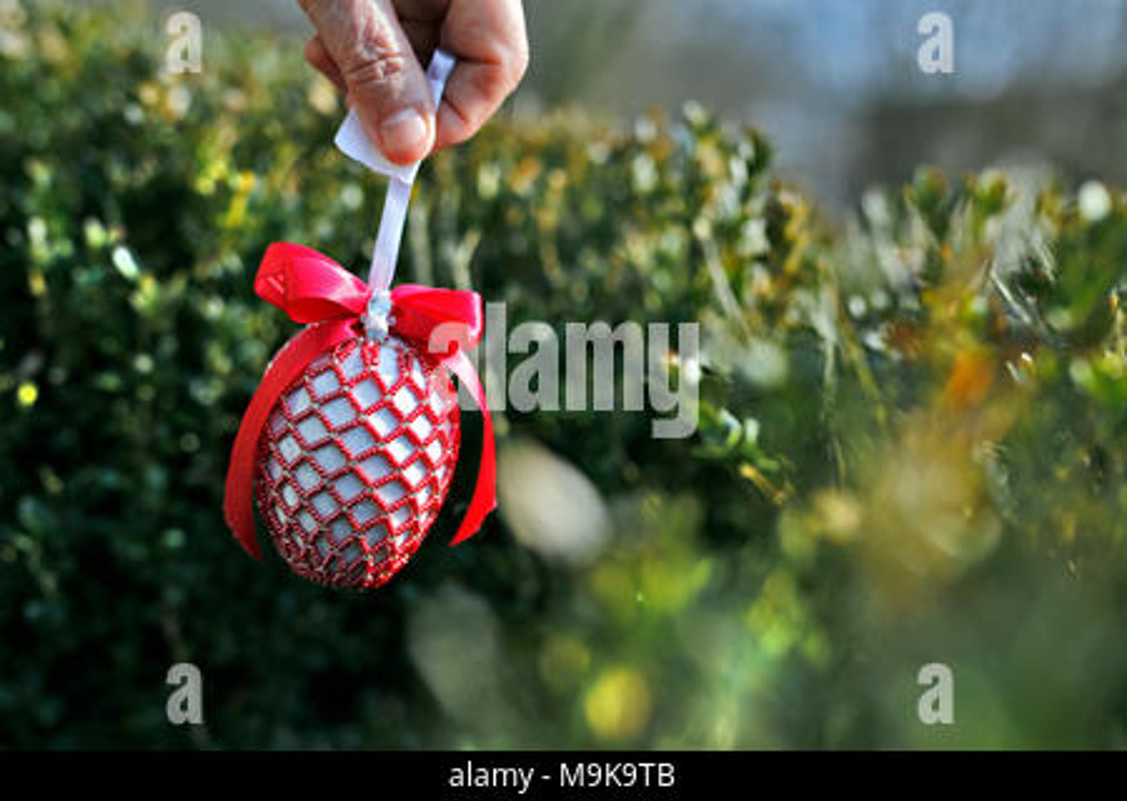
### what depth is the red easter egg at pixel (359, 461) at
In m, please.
Close to 0.393m.

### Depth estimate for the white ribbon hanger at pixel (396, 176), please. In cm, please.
About 40.1cm from the camera.

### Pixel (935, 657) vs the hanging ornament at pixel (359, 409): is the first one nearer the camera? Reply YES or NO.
YES

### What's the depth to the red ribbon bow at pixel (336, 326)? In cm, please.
I'd say 40.1cm.

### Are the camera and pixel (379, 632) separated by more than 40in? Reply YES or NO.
NO

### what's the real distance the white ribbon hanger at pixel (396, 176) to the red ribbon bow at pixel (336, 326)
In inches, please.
About 1.6in apart.

